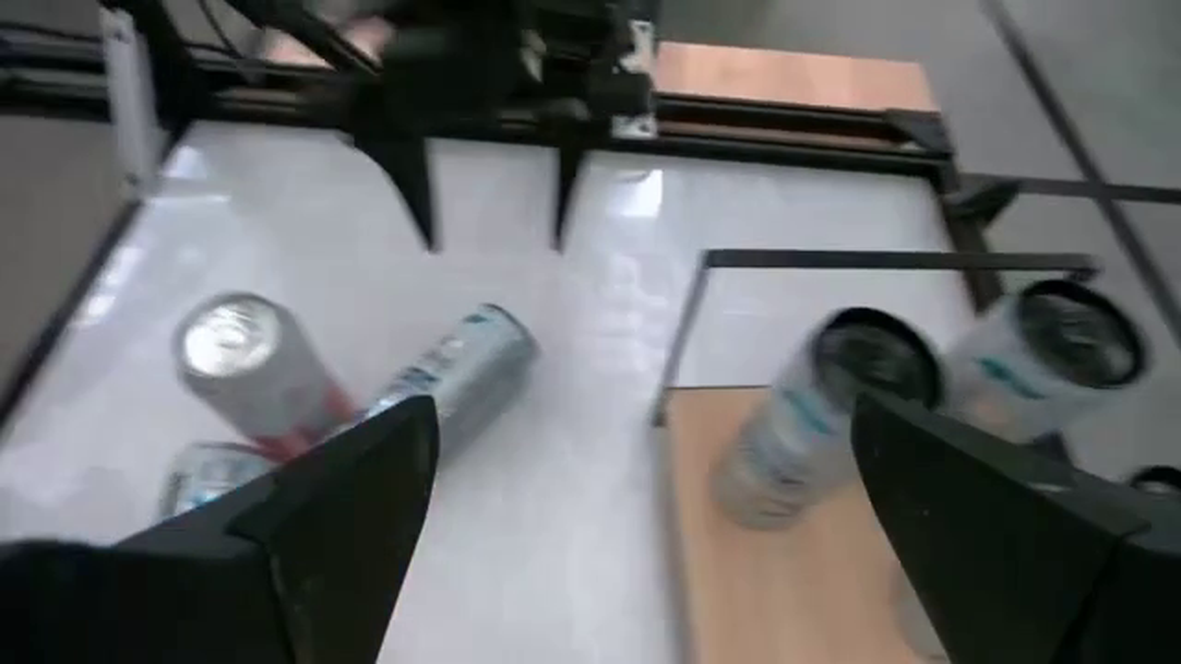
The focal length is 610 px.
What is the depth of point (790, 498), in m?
0.301
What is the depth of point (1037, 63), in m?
2.075
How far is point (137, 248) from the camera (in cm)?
49.8
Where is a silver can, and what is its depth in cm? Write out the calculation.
Location: (1047, 358)
Edge pixels: (1002, 299), (1070, 419)
Size in pixels = sqrt((1070 - 1002)^2 + (419 - 299)^2) = 138 px
Real size ≈ 5.8 cm
Distance from the camera = focal length * real size / size in pixels = 610 * 5.8 / 138 = 25.6 cm
